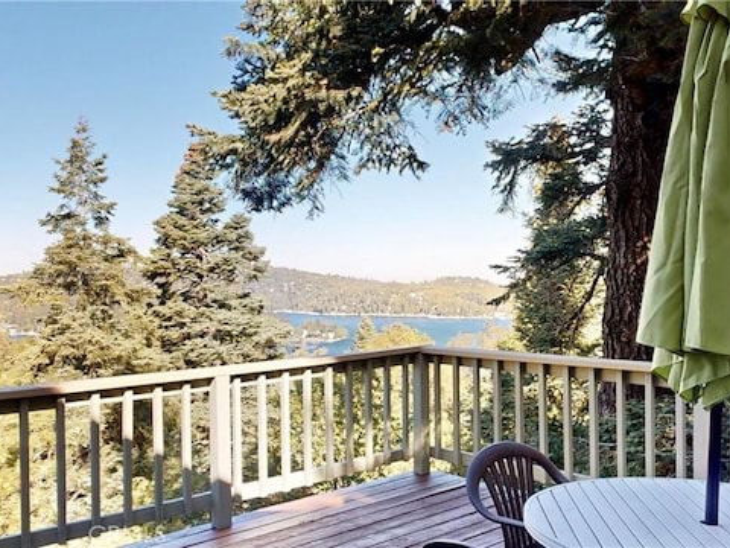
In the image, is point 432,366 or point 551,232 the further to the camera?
point 551,232

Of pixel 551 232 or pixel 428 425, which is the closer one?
pixel 428 425

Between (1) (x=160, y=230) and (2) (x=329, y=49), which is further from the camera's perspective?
(1) (x=160, y=230)

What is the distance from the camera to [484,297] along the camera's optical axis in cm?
1004

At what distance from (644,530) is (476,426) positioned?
8.99 feet

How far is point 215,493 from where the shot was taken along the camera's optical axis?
12.0 ft

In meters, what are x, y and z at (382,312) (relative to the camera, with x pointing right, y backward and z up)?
(0.30, -11.20, -0.67)

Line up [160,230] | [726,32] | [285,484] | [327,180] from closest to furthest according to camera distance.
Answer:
[726,32] < [285,484] < [327,180] < [160,230]

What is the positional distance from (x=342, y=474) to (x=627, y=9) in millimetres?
4008

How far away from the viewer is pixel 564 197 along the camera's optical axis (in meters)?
8.01

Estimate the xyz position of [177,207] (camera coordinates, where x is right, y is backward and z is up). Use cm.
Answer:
(-356, -1232, 125)

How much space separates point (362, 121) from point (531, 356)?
11.7ft

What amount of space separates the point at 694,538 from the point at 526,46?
16.7 ft

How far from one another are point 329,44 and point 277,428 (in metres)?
6.83

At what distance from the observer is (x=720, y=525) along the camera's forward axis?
1684 millimetres

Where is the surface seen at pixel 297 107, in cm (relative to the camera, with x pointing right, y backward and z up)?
(-67, -643, 165)

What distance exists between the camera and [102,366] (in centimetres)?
1133

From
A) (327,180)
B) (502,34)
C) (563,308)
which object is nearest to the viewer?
(502,34)

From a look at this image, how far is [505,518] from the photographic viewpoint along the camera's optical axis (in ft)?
6.79

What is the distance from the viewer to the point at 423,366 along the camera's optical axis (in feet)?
15.1

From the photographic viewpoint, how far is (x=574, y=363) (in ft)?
12.3

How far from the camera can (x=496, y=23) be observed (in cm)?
536

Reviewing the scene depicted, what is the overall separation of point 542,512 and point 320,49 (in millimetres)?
5248
